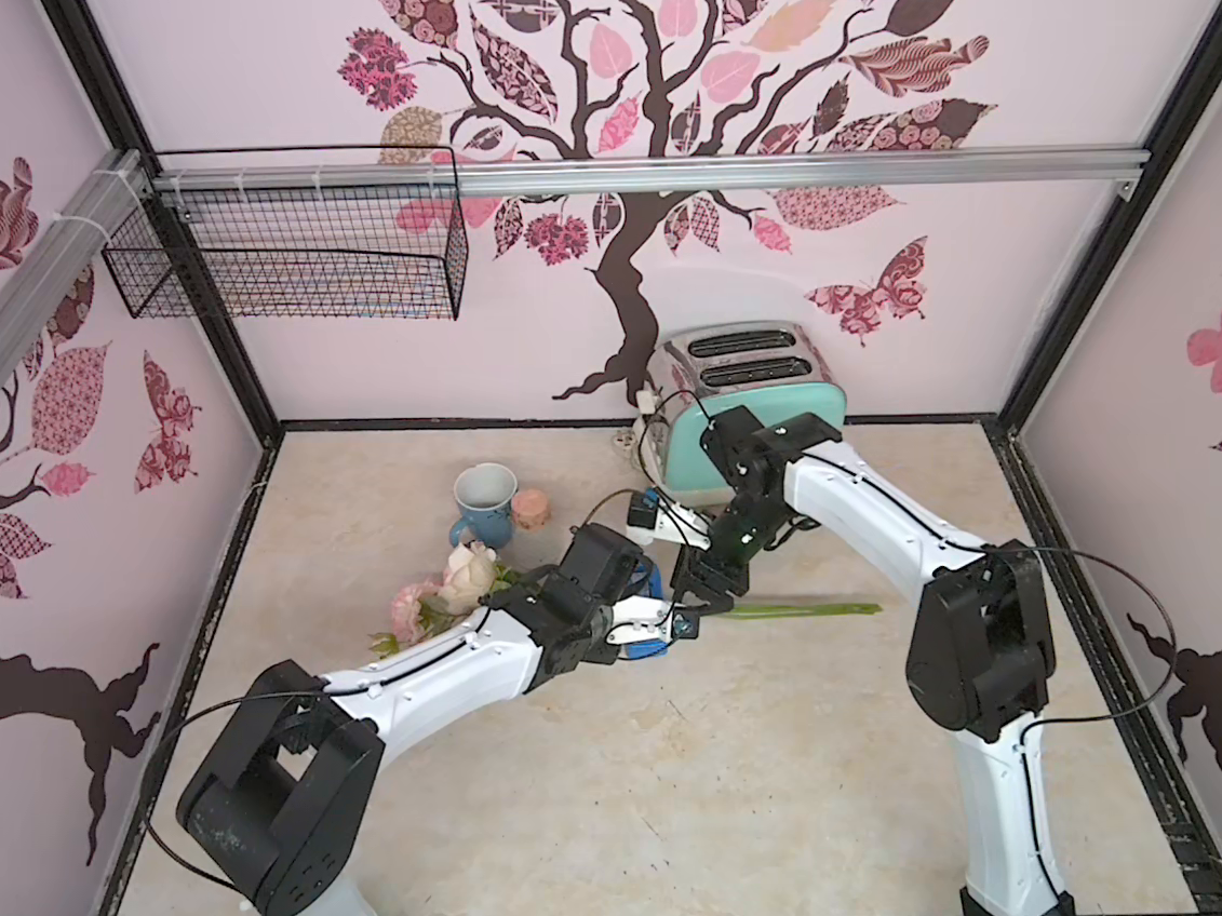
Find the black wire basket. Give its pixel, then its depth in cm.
(260, 247), 122.7 cm
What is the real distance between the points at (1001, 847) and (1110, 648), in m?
0.549
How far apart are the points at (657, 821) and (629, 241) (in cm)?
72.3
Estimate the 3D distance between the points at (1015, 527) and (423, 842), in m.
0.884
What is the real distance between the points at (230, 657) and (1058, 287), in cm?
122.8
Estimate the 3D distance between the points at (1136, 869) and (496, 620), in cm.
73.4
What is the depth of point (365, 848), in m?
0.840
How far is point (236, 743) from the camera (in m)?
0.473
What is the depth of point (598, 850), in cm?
83.3
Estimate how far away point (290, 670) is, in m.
0.489
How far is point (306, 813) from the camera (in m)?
0.446
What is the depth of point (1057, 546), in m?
1.150
